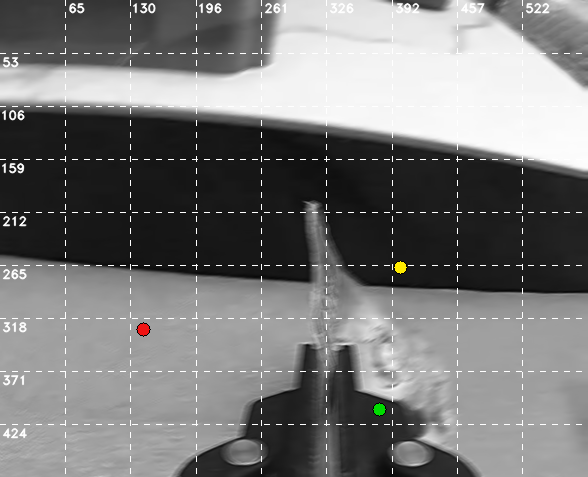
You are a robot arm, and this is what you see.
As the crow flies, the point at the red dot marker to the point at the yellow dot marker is 0.145 m.
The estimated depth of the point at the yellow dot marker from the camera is 0.268 m.
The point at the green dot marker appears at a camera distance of 0.088 m.
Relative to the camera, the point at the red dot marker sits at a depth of 0.228 m.
